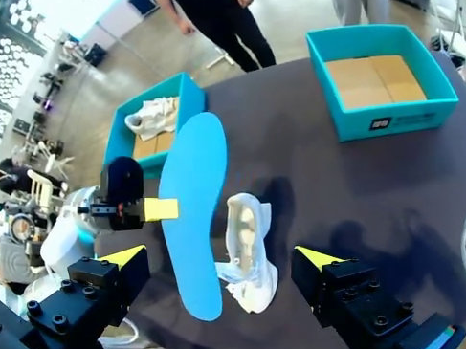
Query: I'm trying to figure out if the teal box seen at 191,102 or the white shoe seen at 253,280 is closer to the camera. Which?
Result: the white shoe
